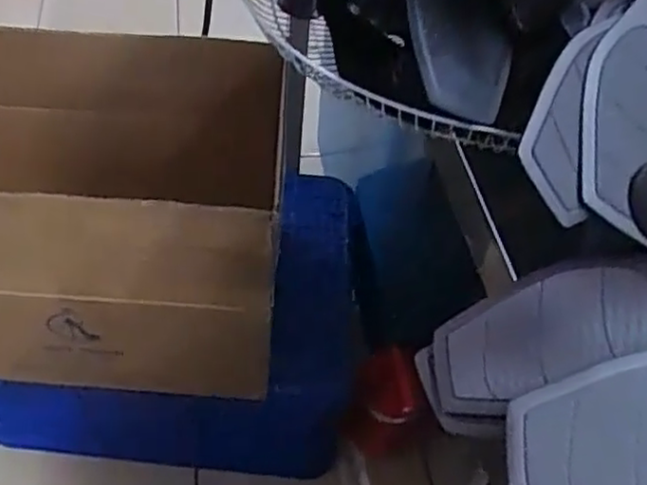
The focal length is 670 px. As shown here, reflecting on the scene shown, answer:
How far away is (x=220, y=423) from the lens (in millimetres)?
1123

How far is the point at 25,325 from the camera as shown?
75.0 centimetres

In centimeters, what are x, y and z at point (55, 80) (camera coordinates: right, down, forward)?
(-34.4, -20.7, 82.0)

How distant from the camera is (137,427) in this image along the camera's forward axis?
3.623 ft

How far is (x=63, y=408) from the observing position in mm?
1067

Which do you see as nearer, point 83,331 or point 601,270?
point 601,270

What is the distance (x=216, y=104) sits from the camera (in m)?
0.864

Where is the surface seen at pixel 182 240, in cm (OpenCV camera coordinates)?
(-13.9, -0.2, 65.2)

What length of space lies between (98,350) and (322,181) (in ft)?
1.620

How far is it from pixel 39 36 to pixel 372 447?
0.790 m

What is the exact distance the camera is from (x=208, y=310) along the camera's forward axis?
2.369 ft

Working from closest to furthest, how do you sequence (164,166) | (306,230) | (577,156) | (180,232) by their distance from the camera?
(577,156) < (180,232) < (164,166) < (306,230)

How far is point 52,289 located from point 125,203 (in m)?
0.155

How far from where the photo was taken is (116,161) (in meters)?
0.940

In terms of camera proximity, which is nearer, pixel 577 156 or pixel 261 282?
pixel 577 156

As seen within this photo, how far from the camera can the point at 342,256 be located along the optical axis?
3.417 feet

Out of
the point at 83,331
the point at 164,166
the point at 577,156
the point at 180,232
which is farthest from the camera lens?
the point at 164,166

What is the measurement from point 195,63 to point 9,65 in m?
0.240

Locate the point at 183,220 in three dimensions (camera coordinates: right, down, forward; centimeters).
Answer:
(-13.4, -2.1, 63.1)

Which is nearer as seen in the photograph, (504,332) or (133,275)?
(504,332)

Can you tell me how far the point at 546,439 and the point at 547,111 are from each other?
17.0 cm

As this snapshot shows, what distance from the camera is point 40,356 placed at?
0.809m

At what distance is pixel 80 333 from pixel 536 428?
580mm
